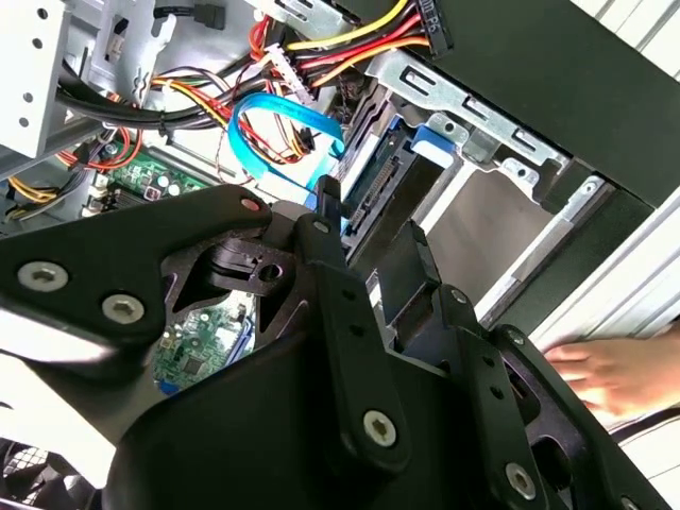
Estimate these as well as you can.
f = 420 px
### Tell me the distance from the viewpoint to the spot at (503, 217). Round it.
That's 24 cm.

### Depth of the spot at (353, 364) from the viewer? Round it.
I'd estimate 7 cm.

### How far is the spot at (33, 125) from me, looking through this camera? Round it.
Estimated at 16 cm.

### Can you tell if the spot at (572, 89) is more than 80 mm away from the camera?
Yes.

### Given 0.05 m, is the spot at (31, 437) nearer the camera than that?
No.

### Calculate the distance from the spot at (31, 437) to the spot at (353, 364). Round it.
Estimated: 5 cm.

